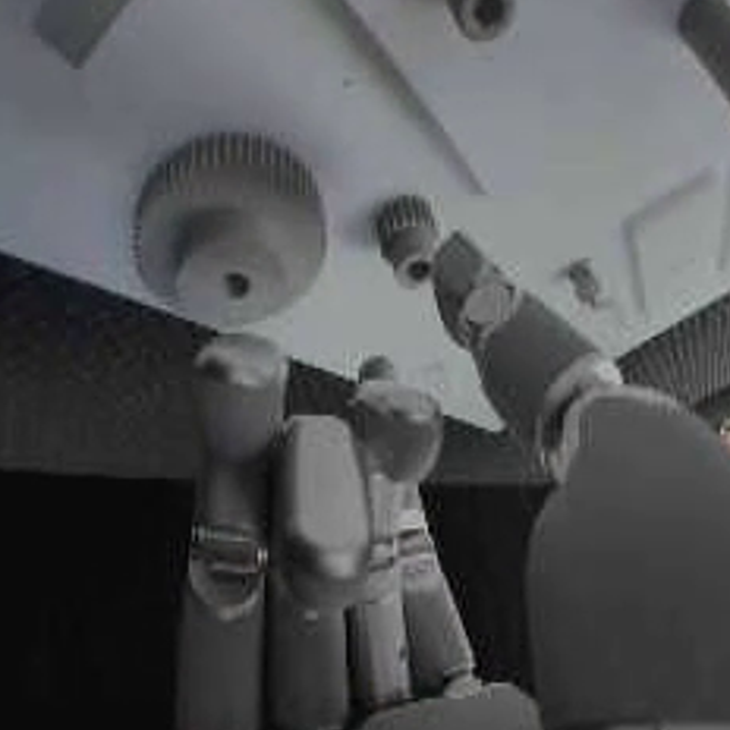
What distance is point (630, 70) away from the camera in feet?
0.334

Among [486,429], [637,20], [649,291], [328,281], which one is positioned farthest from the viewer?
[486,429]

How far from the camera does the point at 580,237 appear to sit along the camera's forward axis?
0.184 m

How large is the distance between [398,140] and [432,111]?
0.022 meters

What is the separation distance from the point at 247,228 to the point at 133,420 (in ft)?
0.480

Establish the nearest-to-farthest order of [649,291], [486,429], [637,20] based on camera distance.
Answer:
1. [637,20]
2. [649,291]
3. [486,429]

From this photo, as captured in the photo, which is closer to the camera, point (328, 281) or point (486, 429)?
point (328, 281)

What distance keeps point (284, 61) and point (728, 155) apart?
192mm

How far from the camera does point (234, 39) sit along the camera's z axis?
9.7cm

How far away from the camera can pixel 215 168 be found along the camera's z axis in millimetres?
113

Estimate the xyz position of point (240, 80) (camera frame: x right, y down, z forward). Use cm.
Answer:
(-3.5, -6.0, 10.6)

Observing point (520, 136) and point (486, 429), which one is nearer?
point (520, 136)

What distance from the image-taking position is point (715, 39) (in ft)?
0.247

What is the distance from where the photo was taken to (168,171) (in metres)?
0.116

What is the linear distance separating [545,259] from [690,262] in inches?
4.44

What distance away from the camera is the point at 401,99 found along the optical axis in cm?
12.0

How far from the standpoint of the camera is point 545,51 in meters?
0.098

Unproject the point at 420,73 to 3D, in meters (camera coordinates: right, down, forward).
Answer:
(0.011, -0.060, 0.101)

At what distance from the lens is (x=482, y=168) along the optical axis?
0.425 ft

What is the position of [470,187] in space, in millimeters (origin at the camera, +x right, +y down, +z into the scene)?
(37, -54, 152)

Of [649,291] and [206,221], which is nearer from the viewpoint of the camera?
[206,221]

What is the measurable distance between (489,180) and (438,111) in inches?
1.27
